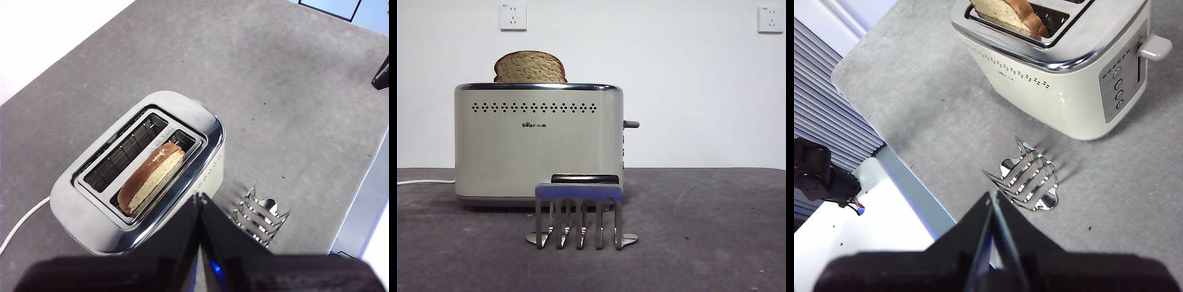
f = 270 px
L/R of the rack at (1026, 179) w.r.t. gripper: Right
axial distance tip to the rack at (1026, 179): 27.7 cm
